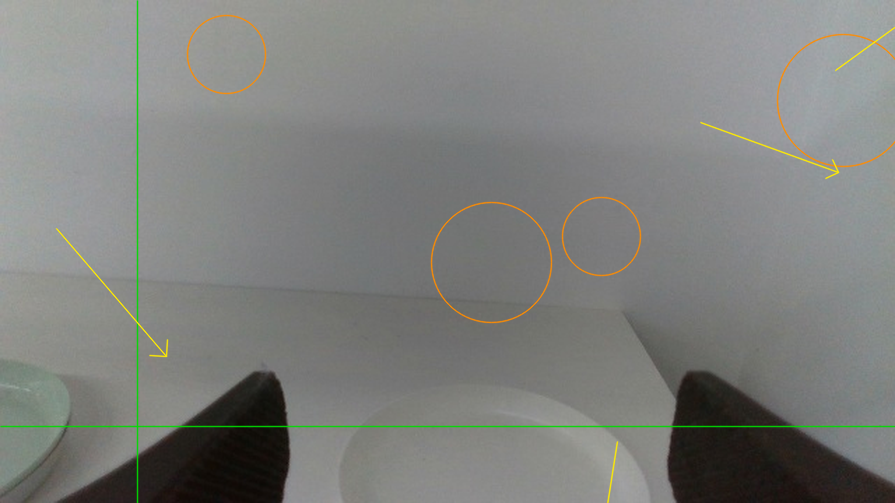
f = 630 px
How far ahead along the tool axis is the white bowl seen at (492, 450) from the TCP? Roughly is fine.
257 millimetres
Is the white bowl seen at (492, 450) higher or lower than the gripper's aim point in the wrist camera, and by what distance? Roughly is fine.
down: 206 millimetres
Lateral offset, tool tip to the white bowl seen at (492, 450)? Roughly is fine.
right: 23 millimetres
